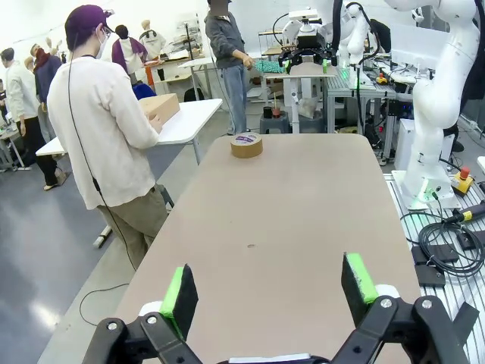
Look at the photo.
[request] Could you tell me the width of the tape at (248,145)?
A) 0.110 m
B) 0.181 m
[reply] A
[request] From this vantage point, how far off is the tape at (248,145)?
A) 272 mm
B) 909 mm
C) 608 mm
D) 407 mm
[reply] B
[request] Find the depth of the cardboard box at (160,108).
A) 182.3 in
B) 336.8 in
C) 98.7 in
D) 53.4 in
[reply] D
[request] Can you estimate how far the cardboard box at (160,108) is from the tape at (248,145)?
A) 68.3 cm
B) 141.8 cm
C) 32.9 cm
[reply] A
